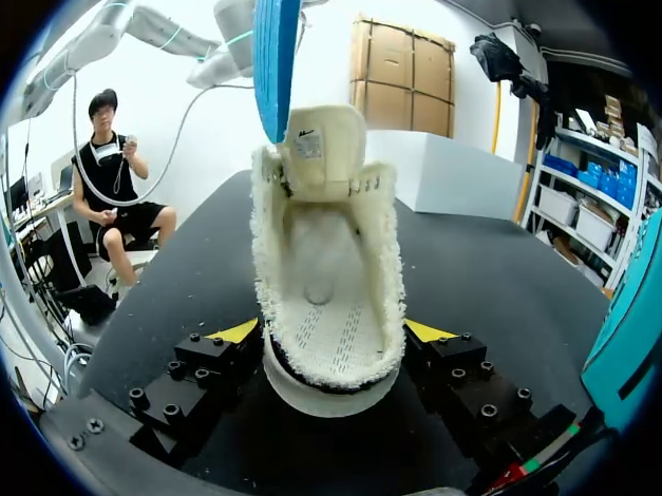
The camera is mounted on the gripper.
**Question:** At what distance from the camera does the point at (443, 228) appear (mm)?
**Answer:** 317 mm

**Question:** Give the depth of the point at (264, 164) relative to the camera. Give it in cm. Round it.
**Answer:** 12 cm

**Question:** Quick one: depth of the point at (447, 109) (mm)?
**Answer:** 1276 mm

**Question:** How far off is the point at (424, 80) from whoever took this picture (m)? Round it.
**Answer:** 1.16 m

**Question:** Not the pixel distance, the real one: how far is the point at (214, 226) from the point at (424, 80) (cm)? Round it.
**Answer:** 169 cm

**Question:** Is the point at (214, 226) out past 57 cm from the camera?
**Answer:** nope

